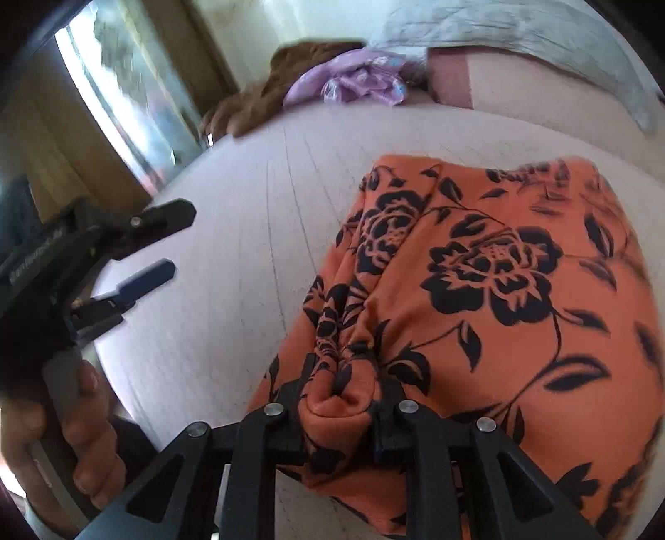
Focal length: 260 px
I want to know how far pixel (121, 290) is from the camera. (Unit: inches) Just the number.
5.2
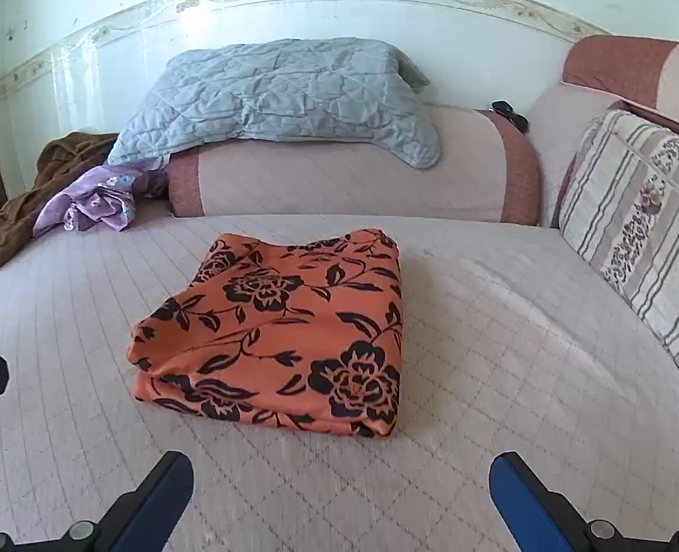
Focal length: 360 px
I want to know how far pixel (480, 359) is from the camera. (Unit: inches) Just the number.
13.6
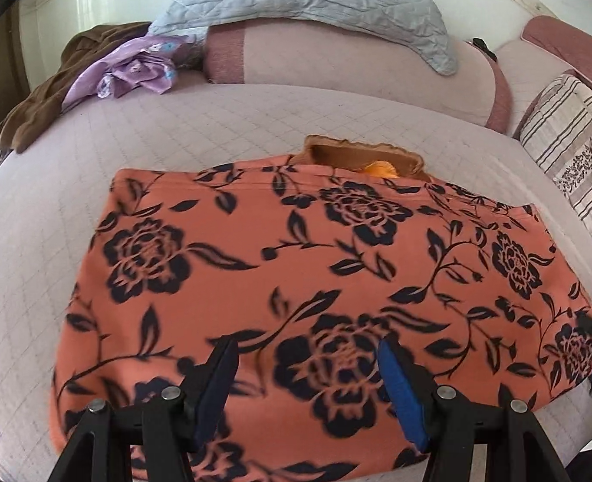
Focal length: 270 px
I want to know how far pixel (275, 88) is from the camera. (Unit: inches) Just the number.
18.4
